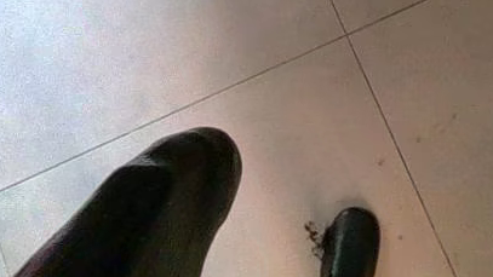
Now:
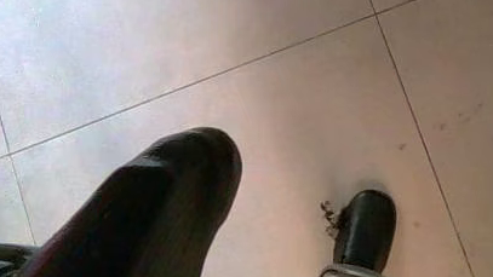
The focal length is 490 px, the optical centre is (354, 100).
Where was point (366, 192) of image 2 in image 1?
[348, 210]
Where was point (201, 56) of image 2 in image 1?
[177, 86]
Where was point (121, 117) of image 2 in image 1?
[99, 153]
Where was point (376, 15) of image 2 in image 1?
[347, 35]
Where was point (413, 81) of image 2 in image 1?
[387, 98]
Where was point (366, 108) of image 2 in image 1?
[343, 127]
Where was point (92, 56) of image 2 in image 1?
[66, 93]
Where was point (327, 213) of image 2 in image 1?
[312, 234]
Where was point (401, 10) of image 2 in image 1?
[371, 29]
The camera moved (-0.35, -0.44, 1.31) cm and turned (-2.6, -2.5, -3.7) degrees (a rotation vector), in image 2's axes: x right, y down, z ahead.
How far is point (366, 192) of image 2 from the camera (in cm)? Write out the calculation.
Match in image 1: (348, 210)
Lens distortion: small
Corrected for the turn = (348, 210) rotated by (2.6, 2.5, 3.7) degrees = (363, 187)
Parallax in y = 187 - 192 = -5 px, too small to triangulate
Estimated depth ~ 64.8 cm
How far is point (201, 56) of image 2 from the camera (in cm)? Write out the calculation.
Match in image 1: (177, 86)
Lens distortion: small
Corrected for the turn = (177, 86) rotated by (2.6, 2.5, 3.7) degrees = (202, 53)
Parallax in y = 53 - 56 = -3 px, too small to triangulate
Estimated depth ~ 69.8 cm
